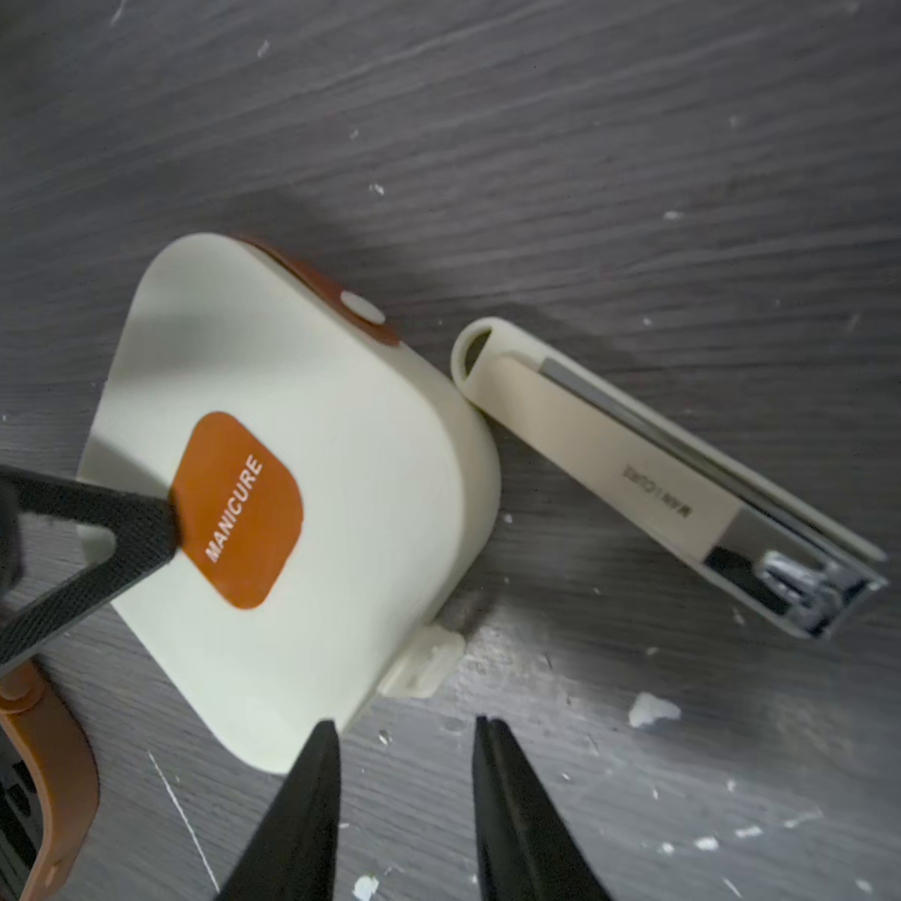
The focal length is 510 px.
Prompt: Judging by the image, how wide do you think the cream nail clipper is, in m?
Response: 0.022m

Prompt: How far does the camera sit from the cream nail clipper, in m?
Response: 0.096m

Prompt: What's the distance from my viewpoint to the shut cream case, in m?
Response: 0.108m

